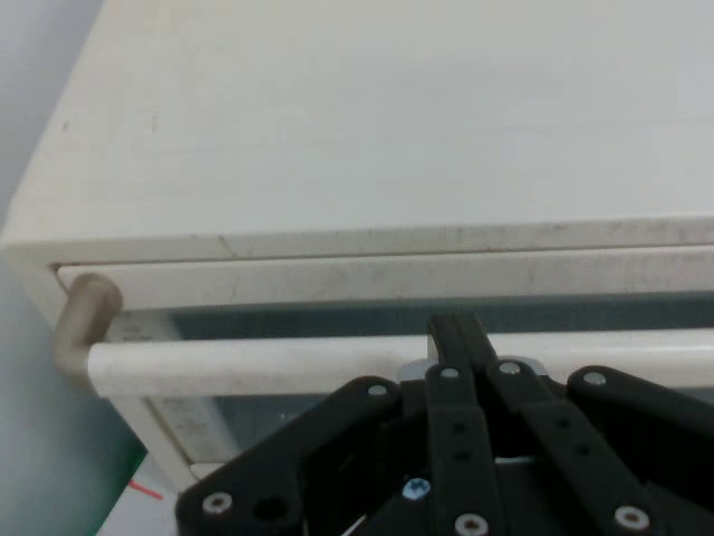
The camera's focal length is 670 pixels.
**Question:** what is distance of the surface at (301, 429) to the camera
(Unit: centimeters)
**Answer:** 12.6 centimeters.

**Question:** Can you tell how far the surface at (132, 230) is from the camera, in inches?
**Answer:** 11.0 inches.

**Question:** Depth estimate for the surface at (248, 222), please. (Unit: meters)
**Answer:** 0.274 meters.

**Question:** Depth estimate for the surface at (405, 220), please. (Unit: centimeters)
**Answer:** 26.6 centimeters.

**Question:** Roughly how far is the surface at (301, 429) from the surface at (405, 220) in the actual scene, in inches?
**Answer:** 5.9 inches.

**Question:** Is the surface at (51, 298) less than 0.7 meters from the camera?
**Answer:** Yes.

